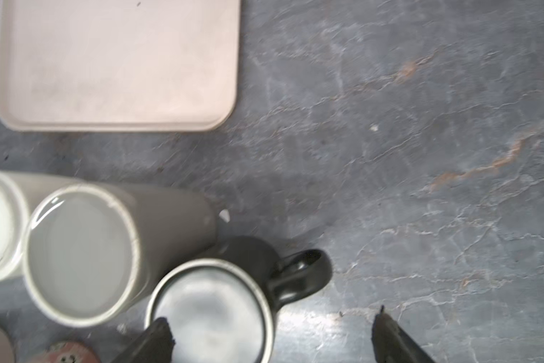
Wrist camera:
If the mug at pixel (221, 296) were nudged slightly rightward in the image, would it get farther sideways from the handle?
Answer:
no
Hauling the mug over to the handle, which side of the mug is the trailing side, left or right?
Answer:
left
